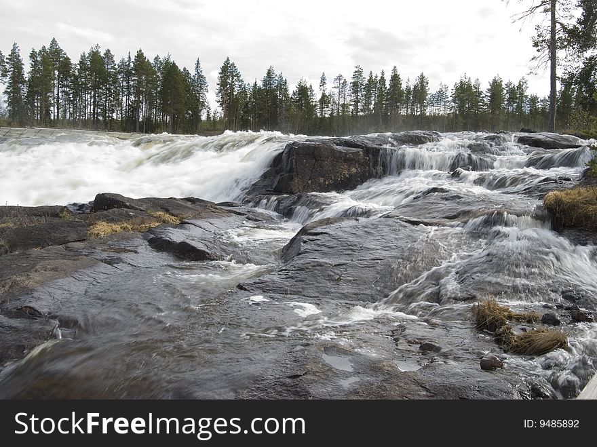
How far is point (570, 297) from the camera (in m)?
5.55
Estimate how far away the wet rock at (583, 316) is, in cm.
482.0
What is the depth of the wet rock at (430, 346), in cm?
419.9
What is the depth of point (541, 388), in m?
3.43
